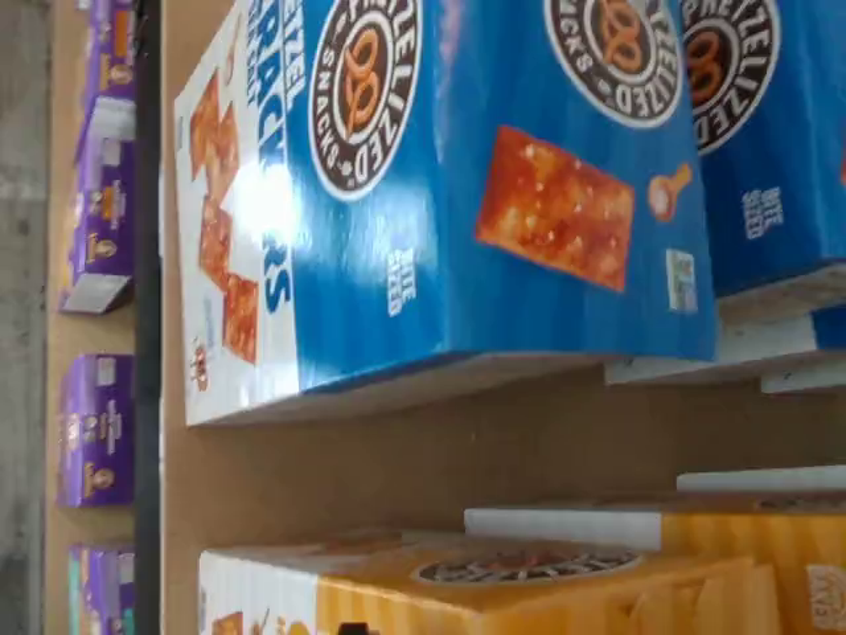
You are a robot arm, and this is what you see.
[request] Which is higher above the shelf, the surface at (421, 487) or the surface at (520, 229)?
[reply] It's the surface at (520, 229).
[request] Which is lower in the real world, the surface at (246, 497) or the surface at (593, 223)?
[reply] It's the surface at (246, 497).
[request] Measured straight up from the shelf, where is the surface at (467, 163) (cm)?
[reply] It's 21 centimeters up.
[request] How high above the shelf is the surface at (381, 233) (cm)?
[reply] It's 19 centimeters up.
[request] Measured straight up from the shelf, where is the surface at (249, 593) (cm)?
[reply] It's 7 centimeters up.
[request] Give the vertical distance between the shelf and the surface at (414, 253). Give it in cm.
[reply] It's 20 centimeters up.
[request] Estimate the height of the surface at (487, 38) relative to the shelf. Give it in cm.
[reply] It's 22 centimeters up.
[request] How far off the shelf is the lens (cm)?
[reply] It's 34 centimeters up.
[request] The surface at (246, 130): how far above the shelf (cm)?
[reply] It's 10 centimeters up.
